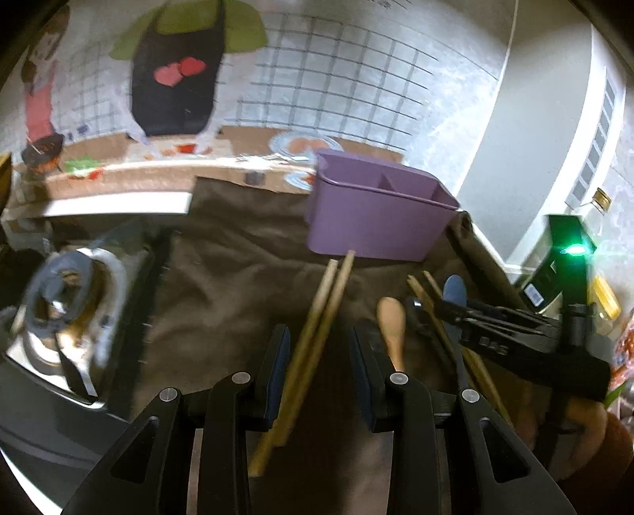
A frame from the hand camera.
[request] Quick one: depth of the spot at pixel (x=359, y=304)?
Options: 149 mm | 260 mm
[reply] 260 mm
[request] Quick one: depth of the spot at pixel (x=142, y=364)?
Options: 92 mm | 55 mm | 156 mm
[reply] 156 mm
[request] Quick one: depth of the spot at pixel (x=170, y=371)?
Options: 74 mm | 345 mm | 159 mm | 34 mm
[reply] 159 mm
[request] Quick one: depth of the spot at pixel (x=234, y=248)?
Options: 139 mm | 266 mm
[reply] 266 mm
